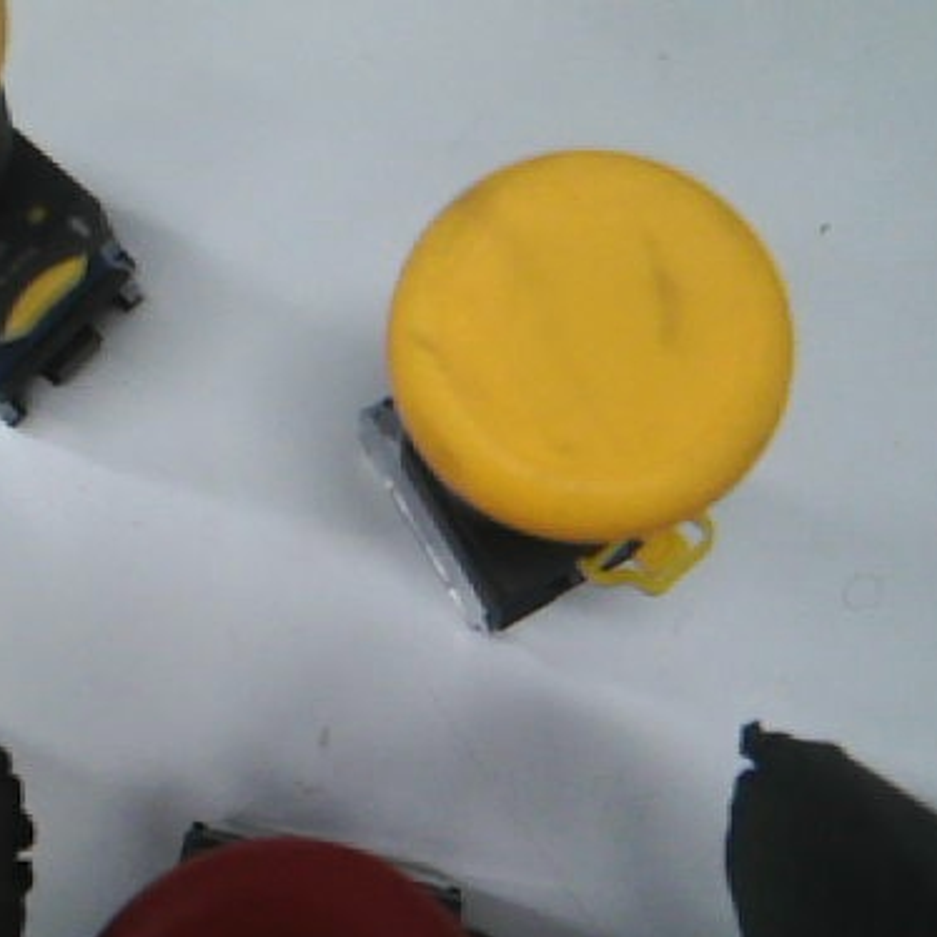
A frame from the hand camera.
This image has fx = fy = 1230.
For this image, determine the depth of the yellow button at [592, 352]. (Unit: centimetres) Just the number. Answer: 11.4
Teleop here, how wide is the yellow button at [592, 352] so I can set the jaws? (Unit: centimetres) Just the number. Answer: 3.7
